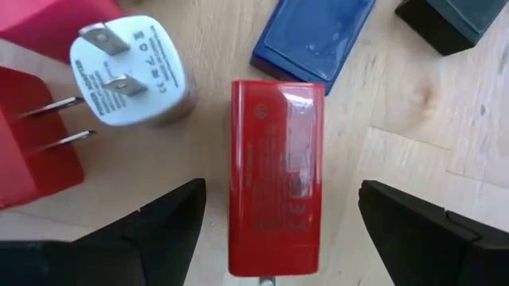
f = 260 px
Tell me if the gripper is on the right or left side of the red plug as shown in the photo. -> Right
In this shot, which object is closer to the gripper's fingertips, the white plug adapter or the red block at [277, 183]? -> The red block
Which side of the image would the blue block at [313, 40] move toward on its way to the white plug adapter, the left or the right? -> Left
With respect to the picture, does the red block at [277, 183] head down or up to reach the blue block at [313, 40]? -> Up
In the image, is the red plug up or down from the blue block at [313, 40]? -> Down
